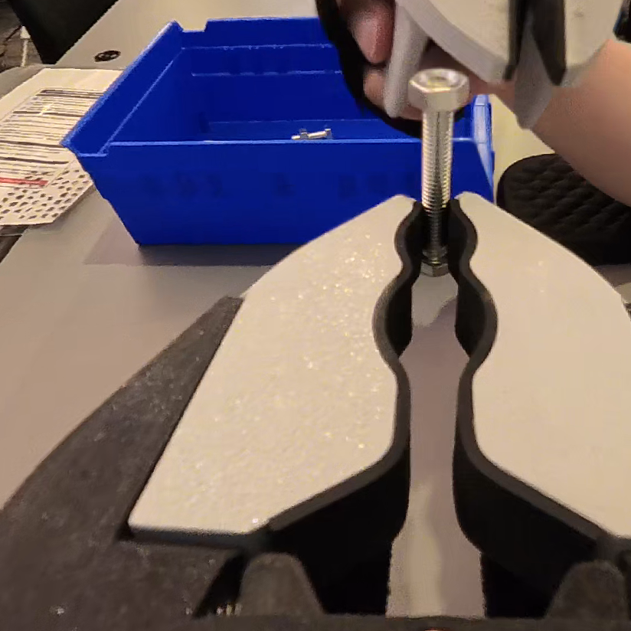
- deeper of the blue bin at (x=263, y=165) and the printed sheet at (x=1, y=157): printed sheet
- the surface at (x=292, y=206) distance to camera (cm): 45.7
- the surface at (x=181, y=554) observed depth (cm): 6.9
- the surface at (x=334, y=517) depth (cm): 7.1
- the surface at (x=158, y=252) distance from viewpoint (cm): 51.9
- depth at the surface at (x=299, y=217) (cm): 46.5
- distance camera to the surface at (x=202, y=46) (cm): 58.9
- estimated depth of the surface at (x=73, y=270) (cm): 52.1
